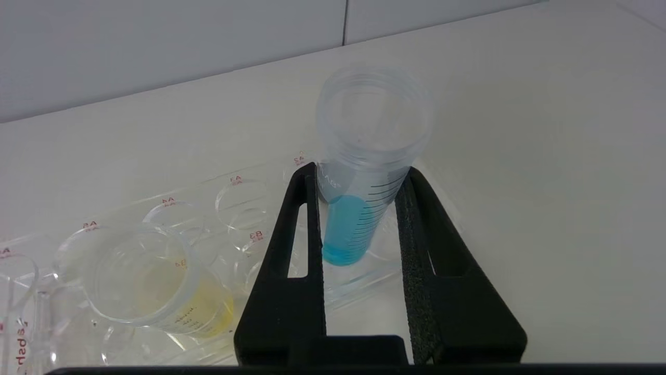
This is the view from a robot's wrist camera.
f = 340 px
how much behind point (391, 285) is point (146, 66)
With point (391, 285) set to zero depth, point (146, 66) sits at 7.6 centimeters.
